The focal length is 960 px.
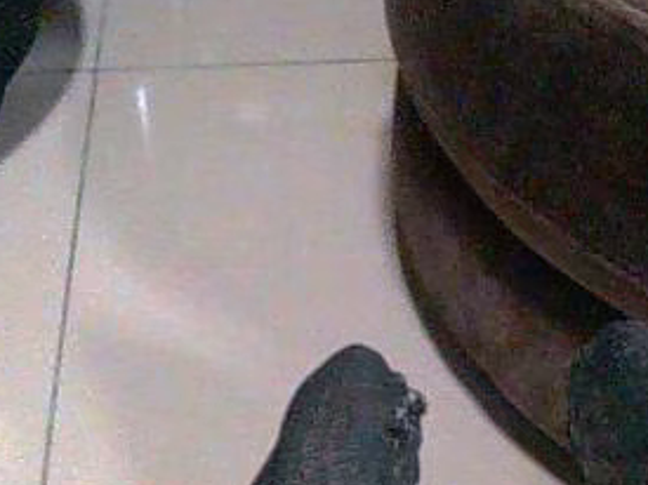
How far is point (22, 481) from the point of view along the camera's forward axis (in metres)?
0.64

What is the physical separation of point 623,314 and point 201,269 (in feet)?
1.22

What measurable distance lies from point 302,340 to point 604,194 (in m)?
0.33

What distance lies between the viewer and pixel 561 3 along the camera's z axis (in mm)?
401

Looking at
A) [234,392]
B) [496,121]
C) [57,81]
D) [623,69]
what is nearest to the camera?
[623,69]

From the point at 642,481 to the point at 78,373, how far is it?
65.9 centimetres

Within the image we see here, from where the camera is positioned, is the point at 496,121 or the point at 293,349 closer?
the point at 496,121

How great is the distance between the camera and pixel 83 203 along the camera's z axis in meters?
0.82

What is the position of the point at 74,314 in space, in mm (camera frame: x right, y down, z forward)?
(-185, 55, 737)

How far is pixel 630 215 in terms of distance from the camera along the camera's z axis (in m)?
0.42

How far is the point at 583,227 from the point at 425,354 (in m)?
0.26

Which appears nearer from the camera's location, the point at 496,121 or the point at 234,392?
the point at 496,121

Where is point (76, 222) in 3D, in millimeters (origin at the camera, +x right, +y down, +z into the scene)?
(-198, -14, 802)

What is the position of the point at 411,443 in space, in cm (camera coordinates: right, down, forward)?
(0.9, 2.0, 9.3)

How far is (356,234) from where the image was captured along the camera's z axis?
78.3cm

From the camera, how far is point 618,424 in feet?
0.28

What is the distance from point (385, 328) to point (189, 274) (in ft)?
0.53

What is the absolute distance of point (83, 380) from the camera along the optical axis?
695mm

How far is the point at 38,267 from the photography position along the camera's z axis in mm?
769

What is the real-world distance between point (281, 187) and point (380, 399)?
736 mm

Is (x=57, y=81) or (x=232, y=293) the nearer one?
(x=232, y=293)

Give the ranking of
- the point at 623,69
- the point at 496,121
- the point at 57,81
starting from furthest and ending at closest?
the point at 57,81 → the point at 496,121 → the point at 623,69

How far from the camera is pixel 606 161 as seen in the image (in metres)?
0.42
